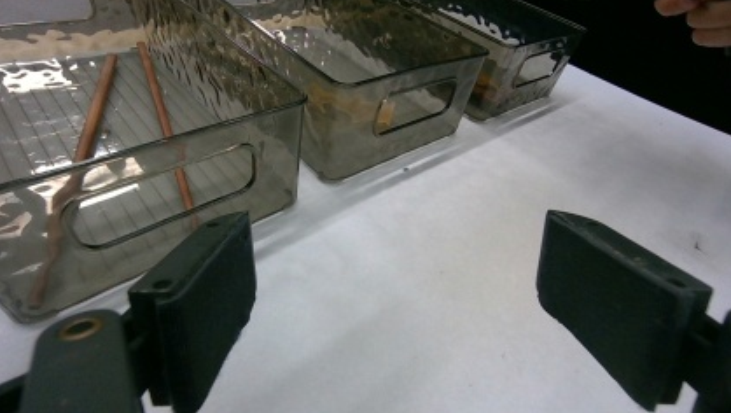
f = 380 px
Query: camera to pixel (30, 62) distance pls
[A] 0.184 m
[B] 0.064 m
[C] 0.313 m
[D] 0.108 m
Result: [C] 0.313 m
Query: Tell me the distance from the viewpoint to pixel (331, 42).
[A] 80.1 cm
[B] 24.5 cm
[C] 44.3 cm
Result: [C] 44.3 cm
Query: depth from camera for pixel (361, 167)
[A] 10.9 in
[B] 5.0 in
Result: [A] 10.9 in
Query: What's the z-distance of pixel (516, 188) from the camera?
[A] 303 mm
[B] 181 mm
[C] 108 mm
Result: [A] 303 mm
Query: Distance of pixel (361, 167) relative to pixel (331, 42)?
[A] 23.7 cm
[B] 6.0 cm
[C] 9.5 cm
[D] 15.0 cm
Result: [A] 23.7 cm
